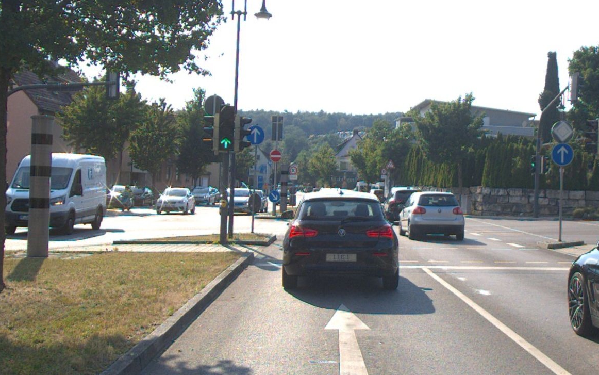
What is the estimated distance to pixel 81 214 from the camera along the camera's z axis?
87.9ft

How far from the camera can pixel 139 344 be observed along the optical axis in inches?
299

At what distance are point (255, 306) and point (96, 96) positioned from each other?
150 feet

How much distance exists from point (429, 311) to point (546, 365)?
3.42 meters

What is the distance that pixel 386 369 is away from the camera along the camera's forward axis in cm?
696

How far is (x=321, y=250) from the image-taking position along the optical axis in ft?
38.0

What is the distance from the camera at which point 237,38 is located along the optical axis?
23.5 metres

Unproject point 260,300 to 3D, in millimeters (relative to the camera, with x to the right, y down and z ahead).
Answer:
(-527, 1466, 11392)

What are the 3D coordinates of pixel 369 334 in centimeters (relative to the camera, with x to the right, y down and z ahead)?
(74, 146, 870)

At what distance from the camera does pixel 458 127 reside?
54147 mm

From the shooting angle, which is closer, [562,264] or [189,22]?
[189,22]

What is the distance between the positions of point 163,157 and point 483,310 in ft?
209

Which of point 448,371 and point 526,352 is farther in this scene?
point 526,352

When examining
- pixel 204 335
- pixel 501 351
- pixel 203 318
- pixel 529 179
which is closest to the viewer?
pixel 501 351

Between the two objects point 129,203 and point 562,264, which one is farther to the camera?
point 129,203

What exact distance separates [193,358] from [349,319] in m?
2.75

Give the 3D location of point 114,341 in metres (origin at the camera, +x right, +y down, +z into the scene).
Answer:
(-1.66, 1.32, 7.57)

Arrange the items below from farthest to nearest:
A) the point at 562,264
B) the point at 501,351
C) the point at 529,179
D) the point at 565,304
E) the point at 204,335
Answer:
the point at 529,179
the point at 562,264
the point at 565,304
the point at 204,335
the point at 501,351

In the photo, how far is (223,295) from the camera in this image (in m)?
12.0

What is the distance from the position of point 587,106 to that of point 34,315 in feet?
138

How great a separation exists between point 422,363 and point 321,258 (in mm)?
4486

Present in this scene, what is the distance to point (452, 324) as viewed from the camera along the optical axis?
9.45m

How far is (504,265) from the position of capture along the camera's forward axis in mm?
16830
